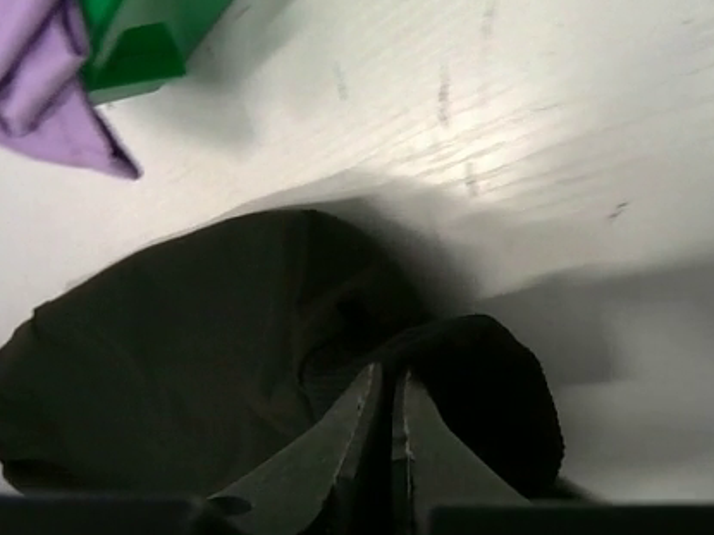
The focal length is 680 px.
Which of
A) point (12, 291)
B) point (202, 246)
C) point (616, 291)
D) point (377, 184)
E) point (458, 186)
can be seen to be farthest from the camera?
point (12, 291)

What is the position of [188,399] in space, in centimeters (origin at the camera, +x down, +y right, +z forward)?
(7.1, -8.9, 36.6)

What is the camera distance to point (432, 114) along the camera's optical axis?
194mm

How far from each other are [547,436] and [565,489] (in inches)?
1.16

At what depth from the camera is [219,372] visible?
330 mm

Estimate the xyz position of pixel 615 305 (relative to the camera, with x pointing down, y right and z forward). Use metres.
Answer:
(0.010, 0.066, 0.166)

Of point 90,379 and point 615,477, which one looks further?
point 90,379

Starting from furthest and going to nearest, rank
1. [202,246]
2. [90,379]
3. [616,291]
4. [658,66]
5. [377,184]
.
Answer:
[90,379] > [202,246] > [377,184] > [616,291] > [658,66]

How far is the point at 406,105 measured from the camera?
0.20m

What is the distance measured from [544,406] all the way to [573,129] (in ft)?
0.24

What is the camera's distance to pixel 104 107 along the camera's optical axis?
37.3 centimetres

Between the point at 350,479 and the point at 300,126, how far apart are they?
179 millimetres

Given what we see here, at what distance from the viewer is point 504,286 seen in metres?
0.19

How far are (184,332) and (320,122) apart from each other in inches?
6.17

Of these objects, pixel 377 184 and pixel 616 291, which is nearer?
pixel 616 291

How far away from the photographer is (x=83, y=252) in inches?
18.99

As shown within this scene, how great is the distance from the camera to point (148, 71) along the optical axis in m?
0.27

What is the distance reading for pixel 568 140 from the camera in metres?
0.16

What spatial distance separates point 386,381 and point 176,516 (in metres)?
0.10

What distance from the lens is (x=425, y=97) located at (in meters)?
0.20

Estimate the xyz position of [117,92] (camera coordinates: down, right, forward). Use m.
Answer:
(-0.065, -0.089, 0.265)

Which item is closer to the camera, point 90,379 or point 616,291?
point 616,291

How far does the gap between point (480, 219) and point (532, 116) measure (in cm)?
3.5
